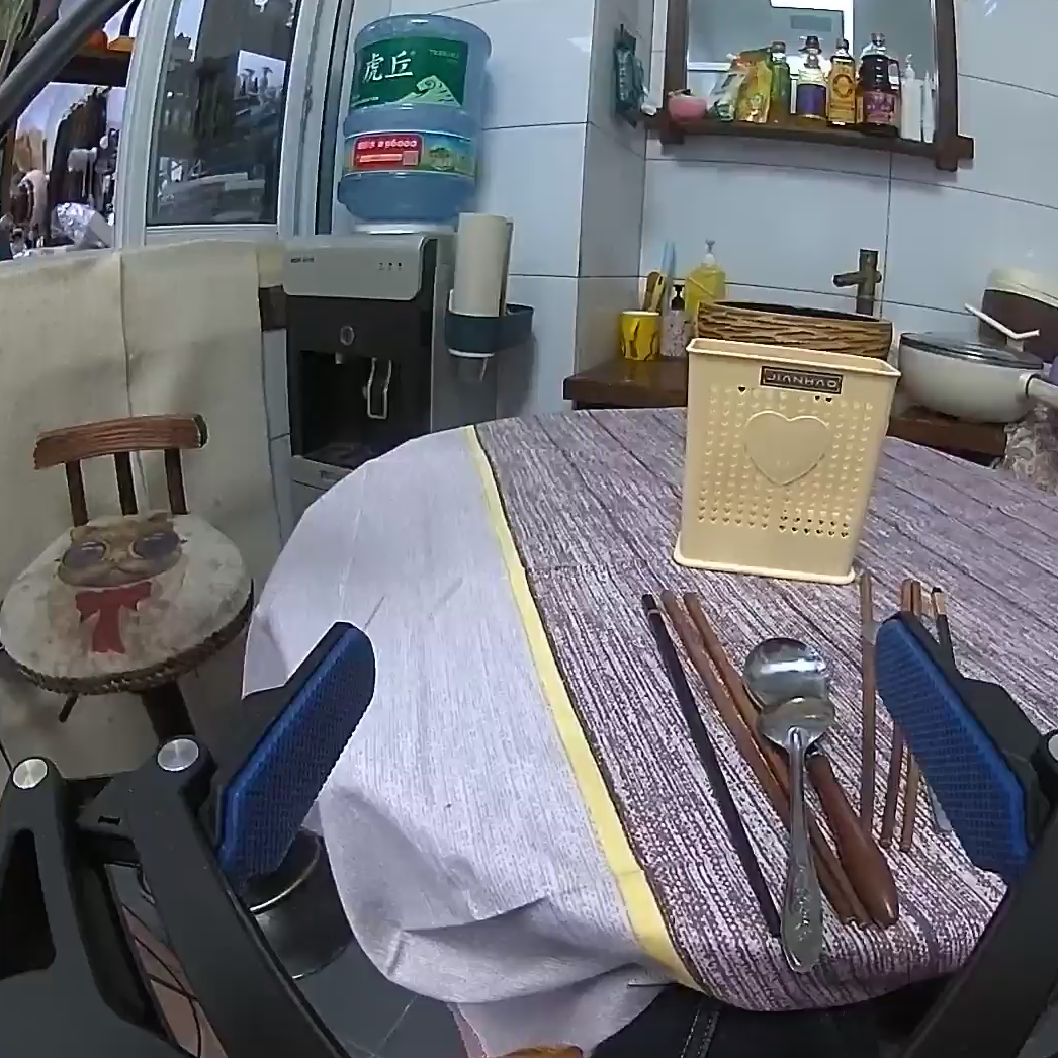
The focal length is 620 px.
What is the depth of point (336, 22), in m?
0.95
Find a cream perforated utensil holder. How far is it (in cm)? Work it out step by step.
Location: (785, 429)
Edge pixels: (686, 451), (875, 471)
Size in the image = √((875 − 686)² + (471 − 451)²) = 190 px
True size ≈ 12.9 cm
Depth = focal length × true size / size in the image = 620 × 12.9 / 190 = 42.1 cm
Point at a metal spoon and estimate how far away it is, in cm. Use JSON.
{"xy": [797, 721], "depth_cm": 25.5}
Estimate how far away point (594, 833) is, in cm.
20.6
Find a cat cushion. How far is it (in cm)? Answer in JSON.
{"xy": [127, 598], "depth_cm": 45.8}
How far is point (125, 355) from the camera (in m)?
0.70
